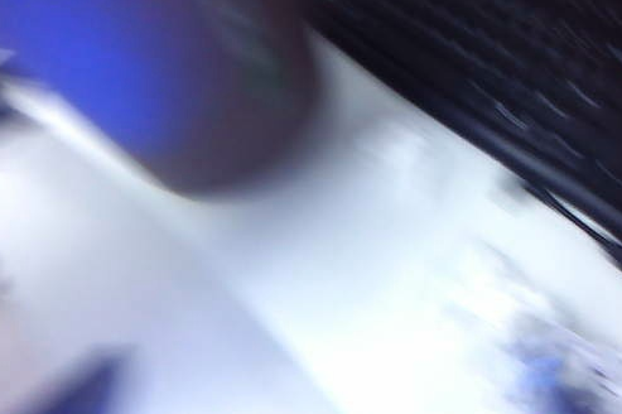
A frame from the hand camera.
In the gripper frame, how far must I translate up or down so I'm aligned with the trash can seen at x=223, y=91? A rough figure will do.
0.07 m down
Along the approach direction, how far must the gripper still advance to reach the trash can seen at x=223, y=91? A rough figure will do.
~0.22 m
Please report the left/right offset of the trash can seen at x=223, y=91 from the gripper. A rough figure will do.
0.08 m to the left
